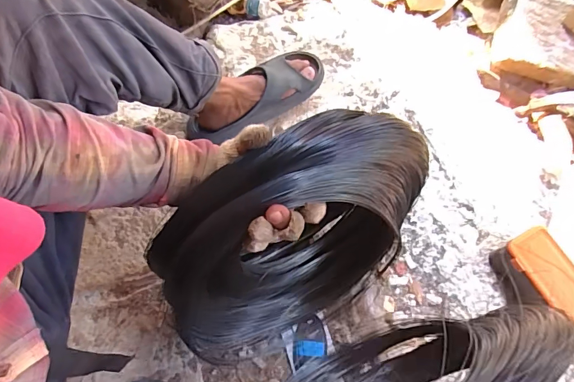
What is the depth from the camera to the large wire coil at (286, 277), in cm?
51.5
